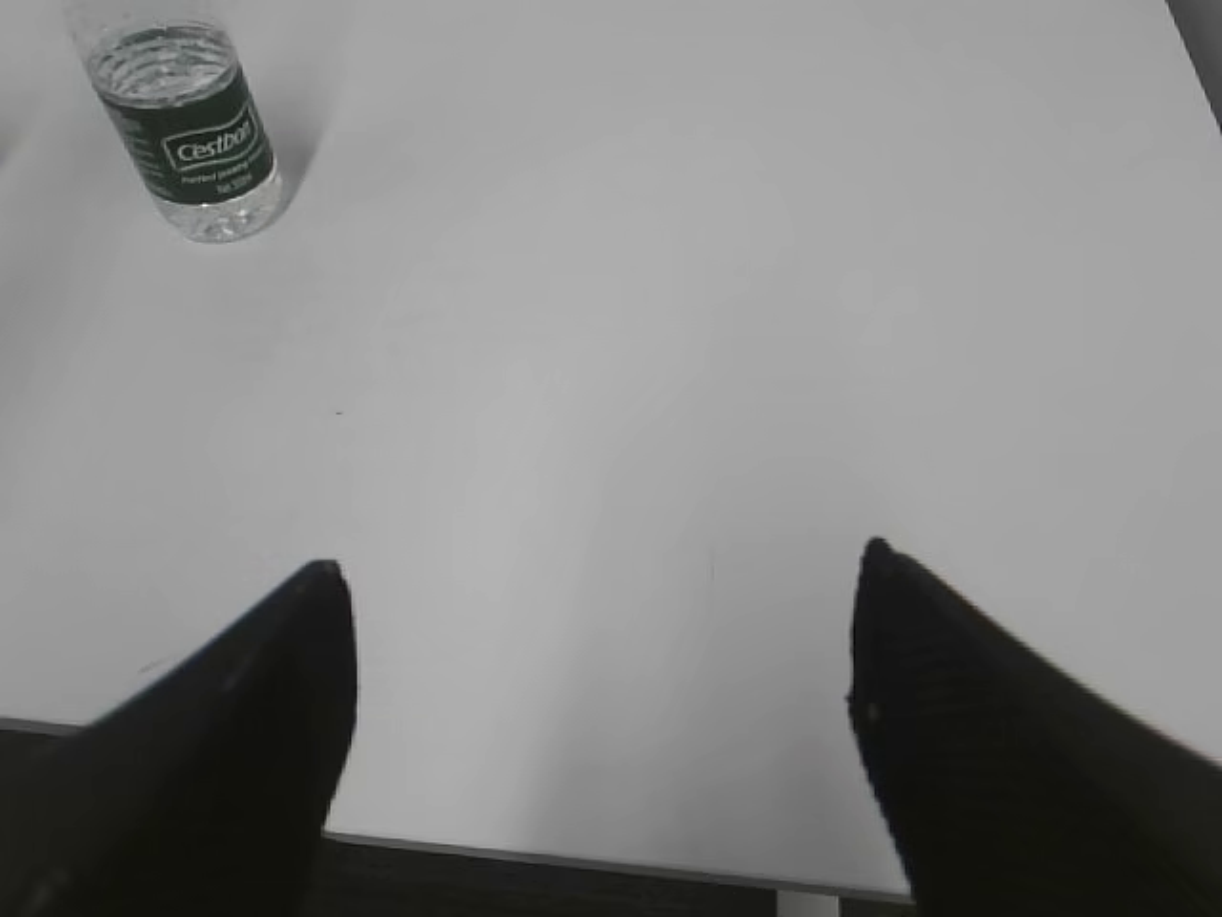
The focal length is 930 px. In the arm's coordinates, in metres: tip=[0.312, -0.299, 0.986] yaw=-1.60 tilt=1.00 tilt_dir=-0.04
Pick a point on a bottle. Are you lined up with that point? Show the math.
Bottle: pixel (193, 130)
Where the gripper would land if it went straight down: (588, 872)
Gap right in the image ≈ -0.168 m
Gap up in the image ≈ 0.283 m
Image right, in the arm's axes = (cos(yaw), sin(yaw)) = (cos(-1.60), sin(-1.60)) = (-0.029, -1.000)
Image up, in the arm's axes = (-sin(yaw), cos(yaw)) = (1.000, -0.029)
Move = gap right × image right + gap up × image up = -0.168 × (-0.029, -1.000) + 0.283 × (1.000, -0.029) = (0.288, 0.160) m
Target = tip + move = (0.312, -0.299) + (0.288, 0.160) = (0.600, -0.139) m
Distance to move = √(0.288² + 0.160²) = 0.329 m
Lined up (within 0.02 m)? 0.329 ≥ 0.02, so no
